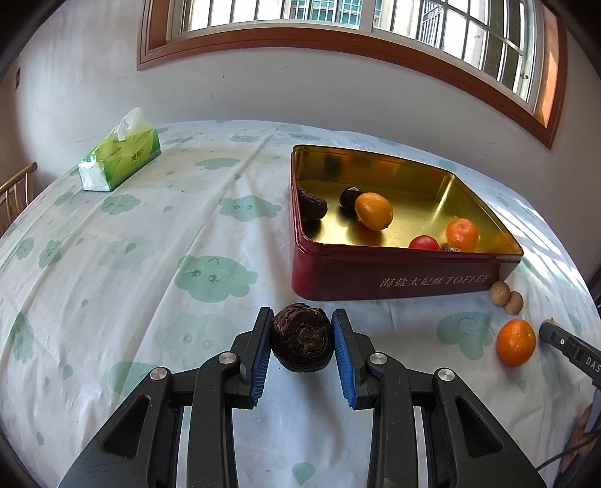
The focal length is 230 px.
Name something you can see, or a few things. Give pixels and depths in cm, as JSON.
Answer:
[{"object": "red fruit", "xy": [423, 243], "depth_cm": 17.8}, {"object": "green tissue pack", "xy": [120, 159], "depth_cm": 23.8}, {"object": "yellow-orange citrus", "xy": [374, 210], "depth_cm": 20.3}, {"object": "mandarin", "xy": [462, 234], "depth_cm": 19.6}, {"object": "red toffee tin", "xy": [394, 277], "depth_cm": 14.8}, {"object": "worktop", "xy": [132, 263], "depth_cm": 16.2}]

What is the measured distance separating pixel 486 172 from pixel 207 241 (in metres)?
0.844

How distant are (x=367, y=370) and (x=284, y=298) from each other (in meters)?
0.092

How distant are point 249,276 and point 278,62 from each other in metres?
0.629

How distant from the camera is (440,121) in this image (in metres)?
0.504

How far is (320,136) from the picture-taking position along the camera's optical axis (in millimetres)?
439

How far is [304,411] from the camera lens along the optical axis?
4.15 inches

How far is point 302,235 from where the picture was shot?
5.16 inches

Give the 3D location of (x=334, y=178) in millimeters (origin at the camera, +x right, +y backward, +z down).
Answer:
(42, -282, -97)

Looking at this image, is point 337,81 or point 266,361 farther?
point 337,81

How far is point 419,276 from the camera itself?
15.0 cm

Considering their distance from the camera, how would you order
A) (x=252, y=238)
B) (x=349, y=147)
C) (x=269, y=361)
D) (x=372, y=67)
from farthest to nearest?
(x=372, y=67) → (x=349, y=147) → (x=252, y=238) → (x=269, y=361)

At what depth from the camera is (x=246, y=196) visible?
246mm

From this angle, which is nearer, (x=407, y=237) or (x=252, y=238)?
(x=252, y=238)

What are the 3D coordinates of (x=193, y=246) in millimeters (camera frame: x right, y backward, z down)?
(-95, -185, -7)

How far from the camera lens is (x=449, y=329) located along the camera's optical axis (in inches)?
5.83

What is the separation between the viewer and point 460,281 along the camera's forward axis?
16.0 centimetres

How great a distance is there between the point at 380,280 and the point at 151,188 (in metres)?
0.291
